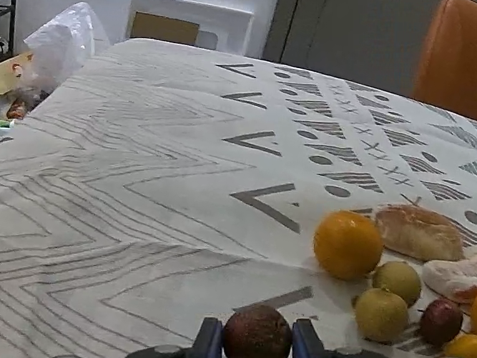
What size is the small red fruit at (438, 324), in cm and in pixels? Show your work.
Physical size ≈ 2.6 cm
Endpoints: (425, 344), (454, 303)
Size in the image = √((454 − 425)² + (344 − 303)²) = 50 px
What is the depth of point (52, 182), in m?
0.250
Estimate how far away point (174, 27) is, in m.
1.557
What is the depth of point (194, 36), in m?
1.579
